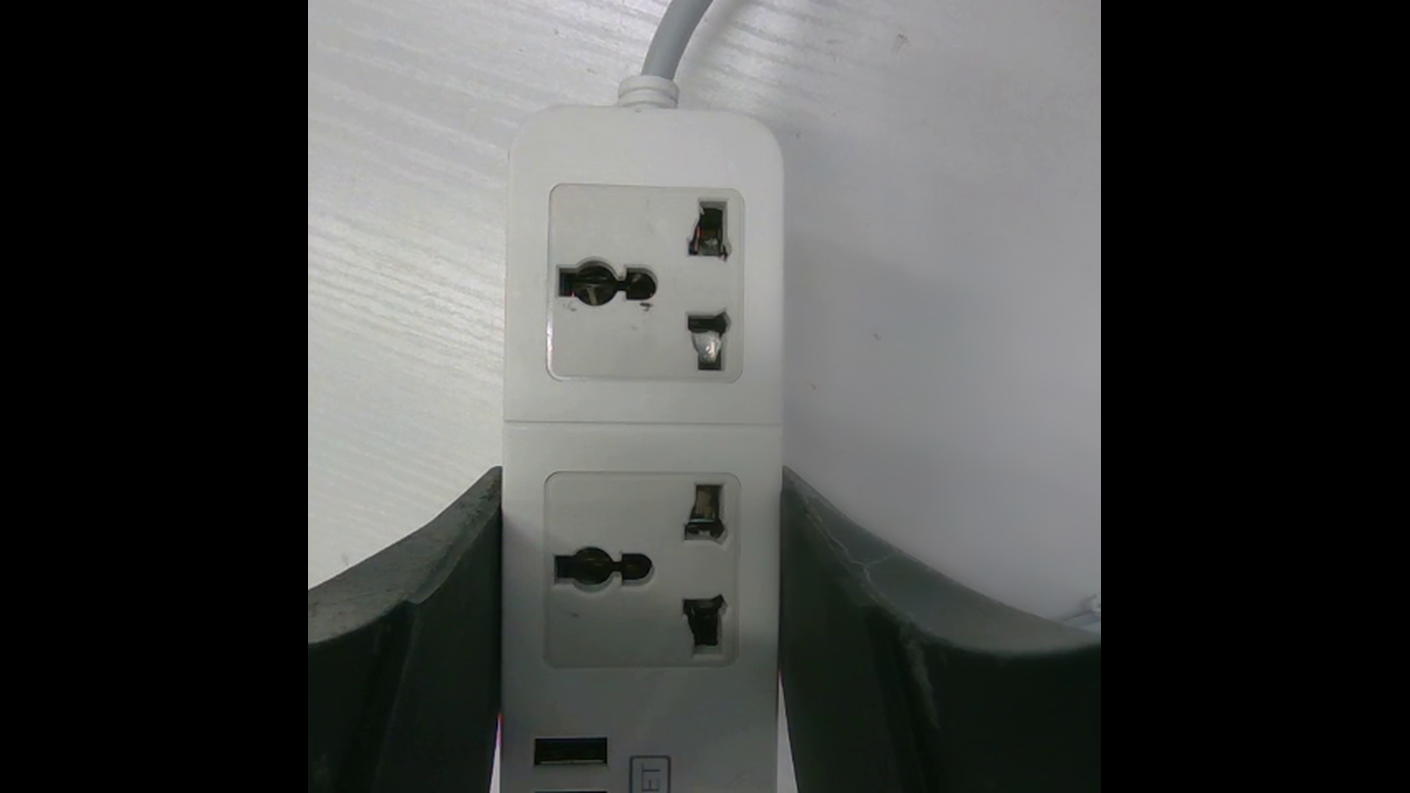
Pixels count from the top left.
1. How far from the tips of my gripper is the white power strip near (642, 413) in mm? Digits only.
31
